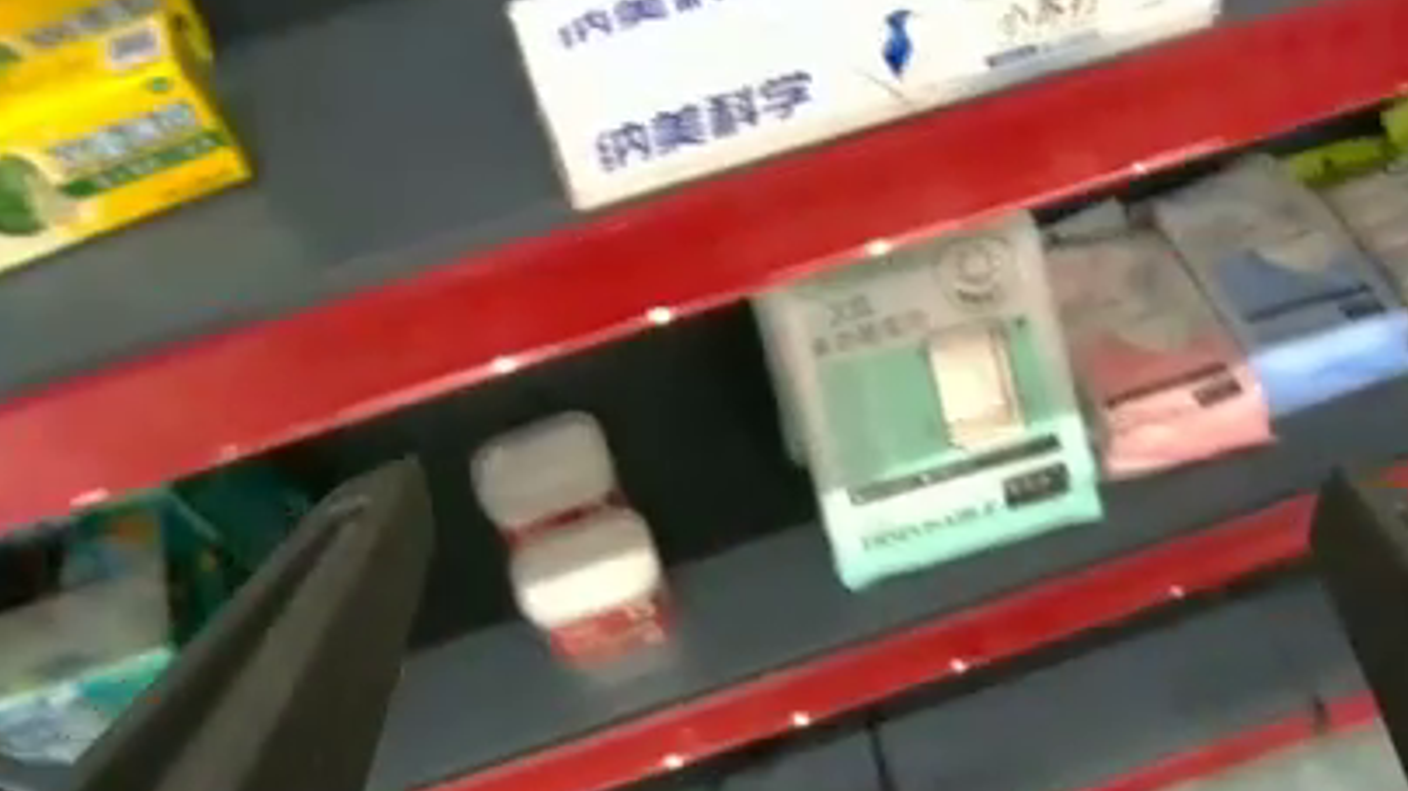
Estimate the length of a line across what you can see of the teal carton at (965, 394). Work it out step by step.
True span ≈ 17.9 cm
Edge pixels: (794, 442), (1069, 366)
Span in pixels = √((1069 − 794)² + (442 − 366)²) = 285 px
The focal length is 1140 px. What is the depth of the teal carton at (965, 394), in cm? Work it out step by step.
Distance from the camera = focal length × true span / span in pixels = 1140 × 17.9 / 285 = 71.6 cm
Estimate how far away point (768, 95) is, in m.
0.348
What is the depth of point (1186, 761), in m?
1.060
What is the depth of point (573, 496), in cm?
69.2
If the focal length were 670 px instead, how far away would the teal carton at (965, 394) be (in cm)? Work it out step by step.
Distance from the camera = focal length × true span / span in pixels = 670 × 17.9 / 285 = 42.1 cm
